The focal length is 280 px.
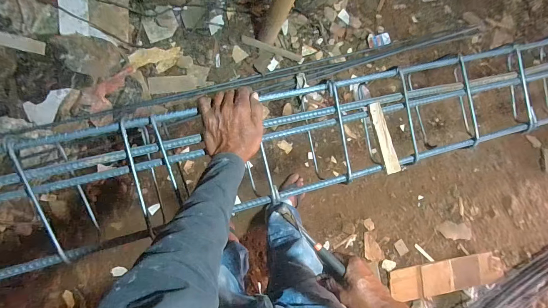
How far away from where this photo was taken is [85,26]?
1097 millimetres

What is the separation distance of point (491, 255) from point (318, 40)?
1.346 metres

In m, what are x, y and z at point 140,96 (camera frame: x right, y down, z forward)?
(-0.581, -0.249, 1.208)

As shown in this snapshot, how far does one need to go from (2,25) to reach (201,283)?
130.2cm

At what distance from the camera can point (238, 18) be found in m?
1.298

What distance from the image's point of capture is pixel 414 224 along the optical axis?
1340 mm

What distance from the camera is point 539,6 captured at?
1543mm

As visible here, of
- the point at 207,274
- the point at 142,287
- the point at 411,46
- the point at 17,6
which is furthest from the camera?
the point at 411,46

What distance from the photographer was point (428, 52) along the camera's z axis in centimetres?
142.1

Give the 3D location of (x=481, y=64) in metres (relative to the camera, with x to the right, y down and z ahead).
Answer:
(1.083, -0.467, 1.446)

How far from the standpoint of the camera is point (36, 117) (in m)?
1.095

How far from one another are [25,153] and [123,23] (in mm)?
649

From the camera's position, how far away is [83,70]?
43.03 inches

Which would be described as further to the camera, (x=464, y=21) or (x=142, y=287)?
(x=464, y=21)

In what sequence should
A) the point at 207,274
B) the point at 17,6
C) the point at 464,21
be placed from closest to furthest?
the point at 207,274 < the point at 17,6 < the point at 464,21

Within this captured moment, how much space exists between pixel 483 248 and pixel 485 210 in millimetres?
186

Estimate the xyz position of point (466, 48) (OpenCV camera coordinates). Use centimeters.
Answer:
(102.5, -56.5, 148.1)

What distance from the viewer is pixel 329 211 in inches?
50.47

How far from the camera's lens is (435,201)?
4.461ft

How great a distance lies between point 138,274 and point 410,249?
1346mm

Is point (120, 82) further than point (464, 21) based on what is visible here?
No

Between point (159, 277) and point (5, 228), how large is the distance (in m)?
1.284

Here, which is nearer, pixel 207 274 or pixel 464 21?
pixel 207 274
